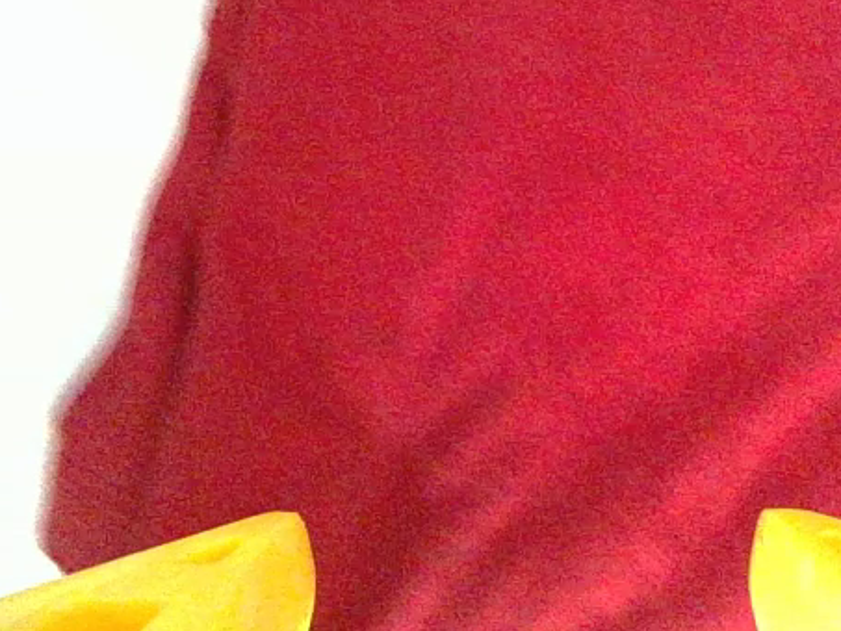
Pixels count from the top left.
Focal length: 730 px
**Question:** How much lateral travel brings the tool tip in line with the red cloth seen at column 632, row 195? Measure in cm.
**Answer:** right by 2.4 cm

